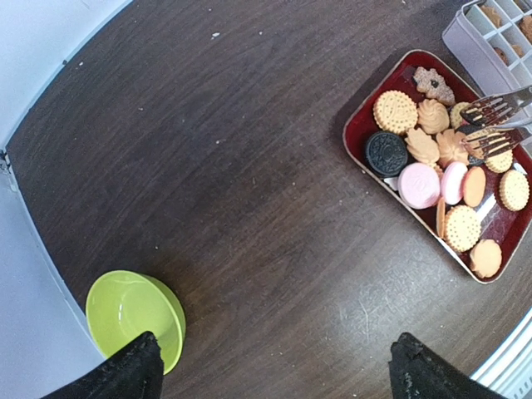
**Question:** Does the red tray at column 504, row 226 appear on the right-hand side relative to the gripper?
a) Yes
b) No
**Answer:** a)

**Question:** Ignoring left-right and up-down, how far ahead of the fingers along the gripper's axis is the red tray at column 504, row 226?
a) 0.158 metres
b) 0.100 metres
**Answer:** a)

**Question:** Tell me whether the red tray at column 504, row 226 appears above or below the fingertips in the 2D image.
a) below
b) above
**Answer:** b)

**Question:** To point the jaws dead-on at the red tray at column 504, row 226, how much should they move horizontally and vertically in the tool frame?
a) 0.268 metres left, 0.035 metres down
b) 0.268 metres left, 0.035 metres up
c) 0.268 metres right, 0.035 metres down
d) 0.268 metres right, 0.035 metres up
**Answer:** c)

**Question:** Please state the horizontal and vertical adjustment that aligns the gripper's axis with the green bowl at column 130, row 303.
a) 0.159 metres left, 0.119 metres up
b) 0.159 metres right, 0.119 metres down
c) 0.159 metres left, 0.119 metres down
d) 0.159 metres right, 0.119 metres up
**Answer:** c)

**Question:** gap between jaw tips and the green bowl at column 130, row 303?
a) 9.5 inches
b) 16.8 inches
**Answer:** a)

